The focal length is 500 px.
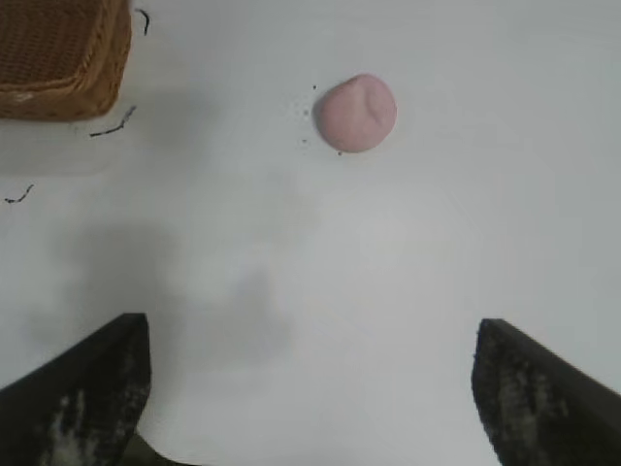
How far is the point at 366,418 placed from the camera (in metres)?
0.348

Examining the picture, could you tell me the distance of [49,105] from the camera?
405 mm

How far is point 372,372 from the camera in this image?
359 millimetres

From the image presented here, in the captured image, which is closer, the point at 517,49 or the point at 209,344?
the point at 209,344

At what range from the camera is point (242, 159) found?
17.09 inches

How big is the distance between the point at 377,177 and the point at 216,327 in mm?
179

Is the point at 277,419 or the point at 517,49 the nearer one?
the point at 277,419

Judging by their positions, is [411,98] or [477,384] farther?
[411,98]

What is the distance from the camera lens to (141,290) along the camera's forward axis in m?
0.394

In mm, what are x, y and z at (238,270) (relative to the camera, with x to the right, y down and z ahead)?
(-60, 38, 395)

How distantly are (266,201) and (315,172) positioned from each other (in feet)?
0.162

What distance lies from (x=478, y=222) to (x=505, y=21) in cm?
21.2

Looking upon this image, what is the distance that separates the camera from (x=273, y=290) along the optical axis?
0.387 m

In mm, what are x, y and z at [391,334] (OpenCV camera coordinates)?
(57, 83, 368)

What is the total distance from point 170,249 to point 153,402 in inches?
4.57

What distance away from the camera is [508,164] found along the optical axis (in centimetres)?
41.6

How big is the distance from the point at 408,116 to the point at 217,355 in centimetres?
25.7

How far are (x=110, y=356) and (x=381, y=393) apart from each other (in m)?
0.286

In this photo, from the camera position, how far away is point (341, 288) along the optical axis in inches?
15.11

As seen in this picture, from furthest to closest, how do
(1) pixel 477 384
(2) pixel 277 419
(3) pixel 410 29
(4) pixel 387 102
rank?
(3) pixel 410 29
(4) pixel 387 102
(2) pixel 277 419
(1) pixel 477 384

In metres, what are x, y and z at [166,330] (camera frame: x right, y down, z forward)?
(-0.112, 0.083, 0.381)

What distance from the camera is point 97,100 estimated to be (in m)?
0.430

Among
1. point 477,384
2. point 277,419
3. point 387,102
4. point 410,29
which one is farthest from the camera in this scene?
point 410,29
